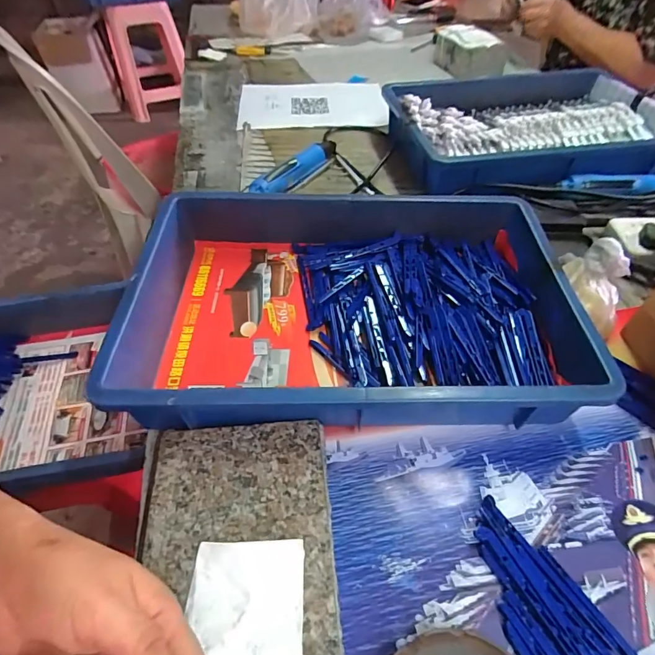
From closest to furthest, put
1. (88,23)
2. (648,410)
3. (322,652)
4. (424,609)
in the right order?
(322,652) < (424,609) < (648,410) < (88,23)

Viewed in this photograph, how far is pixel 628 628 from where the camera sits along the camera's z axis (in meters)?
0.272

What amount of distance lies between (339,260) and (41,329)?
48.8cm

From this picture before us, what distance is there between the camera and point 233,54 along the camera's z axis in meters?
1.067

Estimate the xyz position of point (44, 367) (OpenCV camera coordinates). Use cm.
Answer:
(-42.3, 6.2, 62.9)

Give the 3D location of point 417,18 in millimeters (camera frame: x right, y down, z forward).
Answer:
(279, -945, 1292)

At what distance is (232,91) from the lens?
3.030 feet

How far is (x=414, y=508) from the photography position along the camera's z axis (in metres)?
0.329

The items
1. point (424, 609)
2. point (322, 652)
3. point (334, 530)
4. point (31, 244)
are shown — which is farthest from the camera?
point (31, 244)

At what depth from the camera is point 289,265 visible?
1.726 feet

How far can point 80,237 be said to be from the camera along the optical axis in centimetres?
168.1

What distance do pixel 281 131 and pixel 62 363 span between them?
543mm

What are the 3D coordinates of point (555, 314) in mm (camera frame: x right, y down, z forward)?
(235, -13, 408)

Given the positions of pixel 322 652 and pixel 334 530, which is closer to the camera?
pixel 322 652

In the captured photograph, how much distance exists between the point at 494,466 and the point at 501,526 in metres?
0.055

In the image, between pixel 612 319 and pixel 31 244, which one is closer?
pixel 612 319

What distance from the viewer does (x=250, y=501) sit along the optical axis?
0.311 metres

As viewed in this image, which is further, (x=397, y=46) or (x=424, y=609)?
(x=397, y=46)

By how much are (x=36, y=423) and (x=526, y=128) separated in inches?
34.71

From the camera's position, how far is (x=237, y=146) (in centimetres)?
74.7

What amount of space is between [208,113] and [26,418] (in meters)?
0.629

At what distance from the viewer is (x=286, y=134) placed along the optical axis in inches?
30.88

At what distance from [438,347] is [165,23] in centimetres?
264.2
